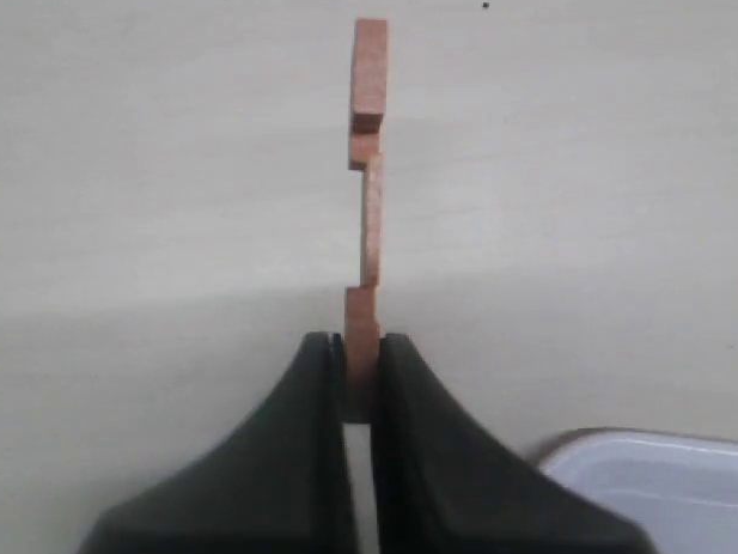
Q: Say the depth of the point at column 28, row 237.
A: roughly 171 mm
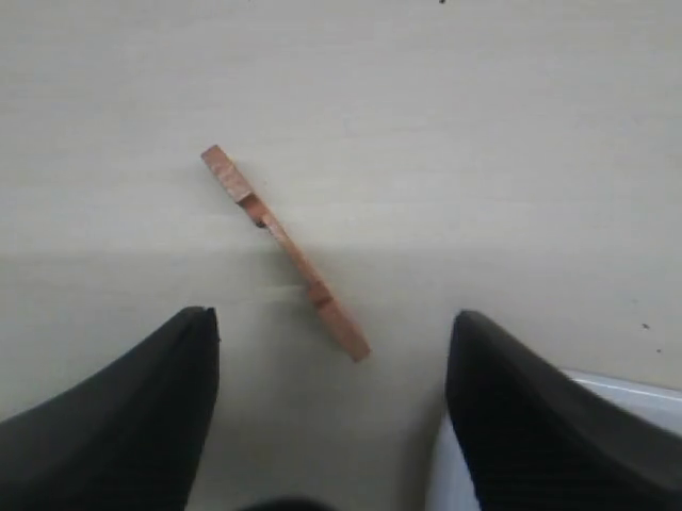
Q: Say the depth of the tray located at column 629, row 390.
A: roughly 166 mm
